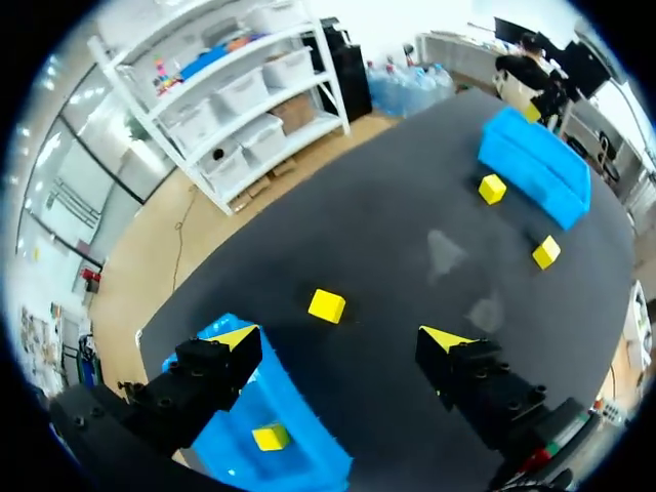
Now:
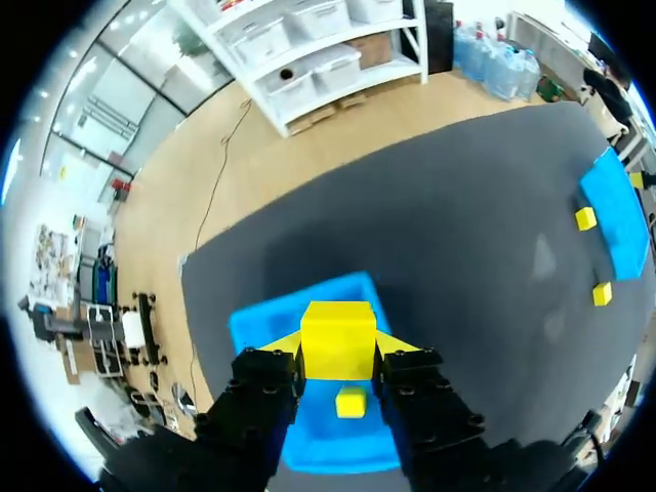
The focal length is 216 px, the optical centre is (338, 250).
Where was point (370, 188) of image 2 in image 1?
[258, 242]
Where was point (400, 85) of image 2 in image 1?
[325, 142]
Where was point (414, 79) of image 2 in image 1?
[338, 132]
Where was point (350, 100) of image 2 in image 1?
[282, 168]
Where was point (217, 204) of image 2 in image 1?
hidden
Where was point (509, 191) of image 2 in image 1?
[389, 200]
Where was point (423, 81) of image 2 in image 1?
[346, 131]
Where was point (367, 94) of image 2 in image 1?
[297, 159]
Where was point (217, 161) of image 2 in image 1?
[175, 246]
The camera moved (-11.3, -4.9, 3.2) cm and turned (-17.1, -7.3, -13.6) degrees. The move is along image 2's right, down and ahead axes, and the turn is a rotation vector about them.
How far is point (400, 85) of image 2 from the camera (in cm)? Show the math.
In image 1: (325, 142)
Lens distortion: too large to triangulate
Depth ≈ 118.3 cm
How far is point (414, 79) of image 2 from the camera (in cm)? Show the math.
In image 1: (338, 132)
Lens distortion: too large to triangulate
Depth ≈ 116.5 cm
